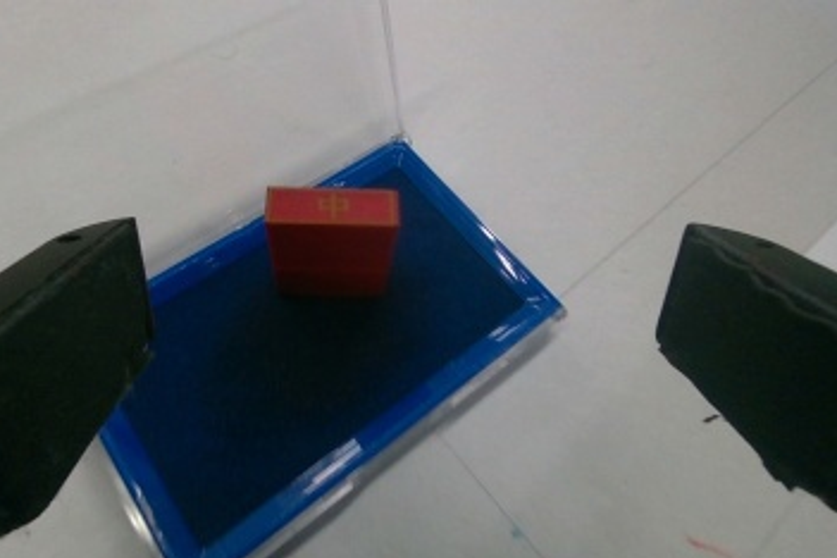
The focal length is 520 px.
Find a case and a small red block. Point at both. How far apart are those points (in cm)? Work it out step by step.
Case: at (425, 404), depth ≈ 14.7 cm
Small red block: at (332, 242), depth ≈ 13.7 cm
Difference in the image plane ≈ 5.2 cm
Depth difference = 14.7 − 13.7 = 1.0 cm
Distance = √(difference in the image plane² + depth difference²) = √(5.2² + 1.0²) = 5.3 cm
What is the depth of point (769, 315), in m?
0.07
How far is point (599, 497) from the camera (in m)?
0.15
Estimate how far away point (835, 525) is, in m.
0.15
